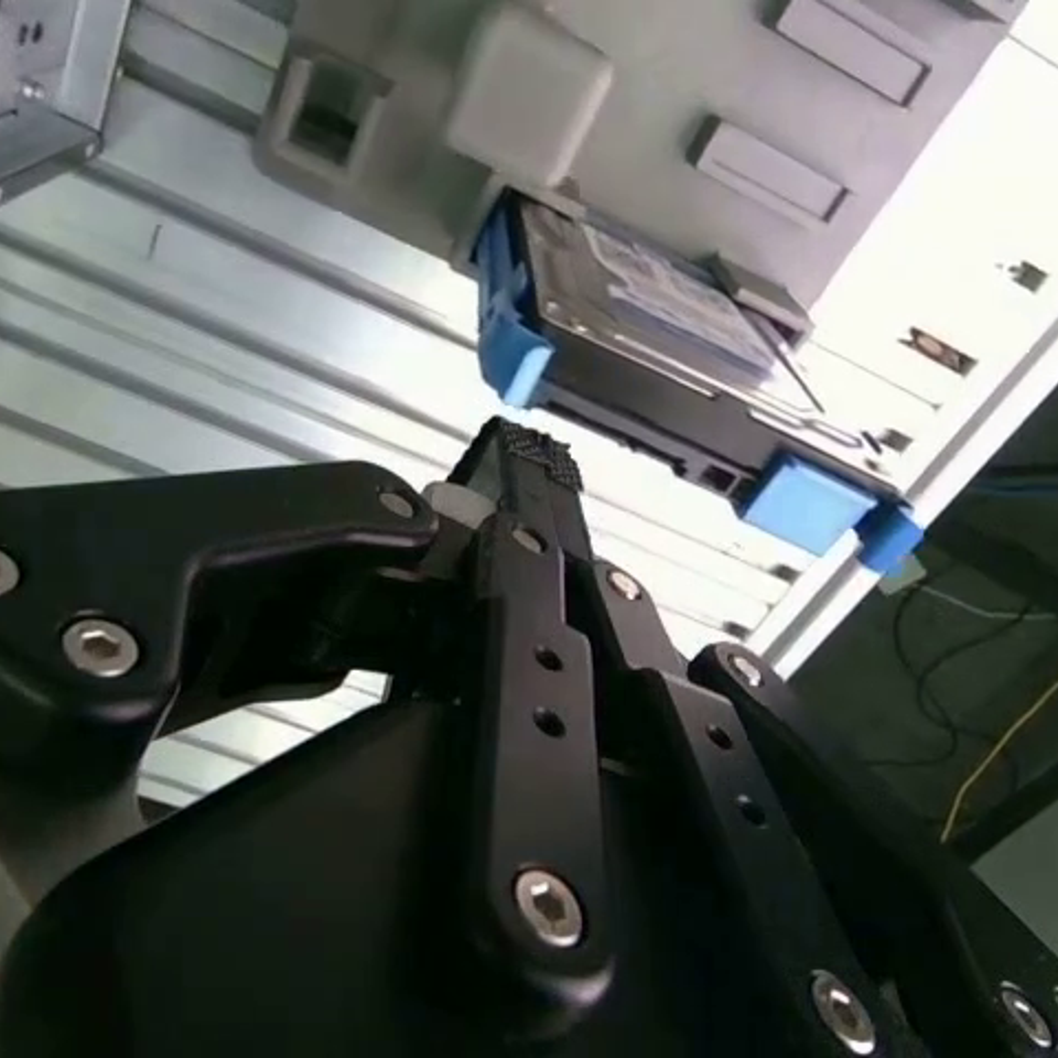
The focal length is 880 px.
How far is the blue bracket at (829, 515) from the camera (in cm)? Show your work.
Real span: about 4.1 cm
Edge pixels: (759, 484), (909, 552)
Span in the image = sqrt((909 - 759)^2 + (552 - 484)^2) = 165 px
Depth = focal length * real span / span in the image = 880 * 4.1 / 165 = 21.9 cm
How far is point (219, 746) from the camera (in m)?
0.491
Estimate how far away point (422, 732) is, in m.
0.086
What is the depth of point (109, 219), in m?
0.336
